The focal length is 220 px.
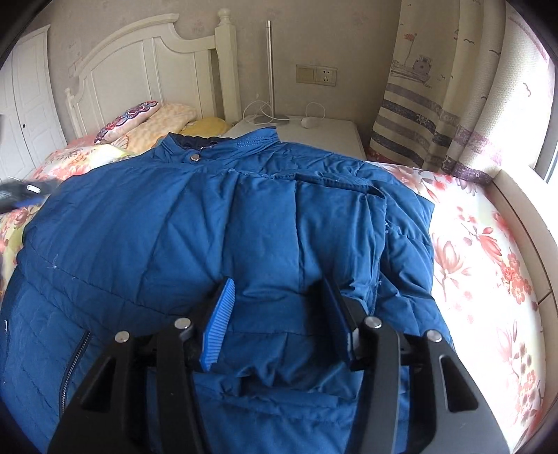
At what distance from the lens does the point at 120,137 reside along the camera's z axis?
661 mm

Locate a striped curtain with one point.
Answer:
[436,115]

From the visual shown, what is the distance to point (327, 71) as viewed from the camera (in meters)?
0.705

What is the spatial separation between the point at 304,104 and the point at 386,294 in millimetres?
929

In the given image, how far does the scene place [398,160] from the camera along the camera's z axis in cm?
57.9

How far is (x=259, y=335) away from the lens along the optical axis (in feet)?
0.321

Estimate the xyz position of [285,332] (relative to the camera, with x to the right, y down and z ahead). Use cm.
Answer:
(0.3, 5.0, 9.8)

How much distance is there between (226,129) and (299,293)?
0.892m

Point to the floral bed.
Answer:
(481,265)

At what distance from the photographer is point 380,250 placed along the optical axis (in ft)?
0.408

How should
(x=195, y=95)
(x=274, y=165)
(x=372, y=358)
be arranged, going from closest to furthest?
(x=372, y=358)
(x=274, y=165)
(x=195, y=95)

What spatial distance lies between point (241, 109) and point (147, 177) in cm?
88.1

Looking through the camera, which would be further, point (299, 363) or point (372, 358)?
point (299, 363)

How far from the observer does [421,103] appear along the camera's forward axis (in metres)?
0.441

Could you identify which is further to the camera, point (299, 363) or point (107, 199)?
point (107, 199)

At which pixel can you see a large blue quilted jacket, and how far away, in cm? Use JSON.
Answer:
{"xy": [195, 224], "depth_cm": 13.3}

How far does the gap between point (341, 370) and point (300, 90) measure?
0.974 meters

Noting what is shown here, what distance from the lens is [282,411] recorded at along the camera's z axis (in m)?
0.080

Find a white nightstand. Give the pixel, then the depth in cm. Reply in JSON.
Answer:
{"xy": [314, 129], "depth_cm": 74.4}

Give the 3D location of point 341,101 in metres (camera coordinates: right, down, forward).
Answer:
(0.271, -0.556, 0.787)

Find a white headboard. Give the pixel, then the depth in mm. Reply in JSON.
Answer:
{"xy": [150, 70], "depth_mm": 733}

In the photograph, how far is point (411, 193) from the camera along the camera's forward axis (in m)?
0.182
